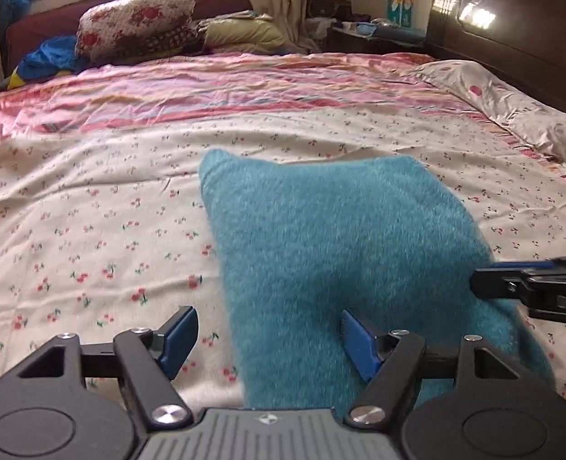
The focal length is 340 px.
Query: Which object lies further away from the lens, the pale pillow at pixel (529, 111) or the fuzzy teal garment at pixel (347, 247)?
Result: The pale pillow.
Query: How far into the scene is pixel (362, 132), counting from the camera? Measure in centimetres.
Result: 54.7 cm.
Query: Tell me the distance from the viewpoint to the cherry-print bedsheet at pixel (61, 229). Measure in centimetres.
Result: 30.4 cm.
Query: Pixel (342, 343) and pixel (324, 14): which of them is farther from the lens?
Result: Pixel (324, 14).
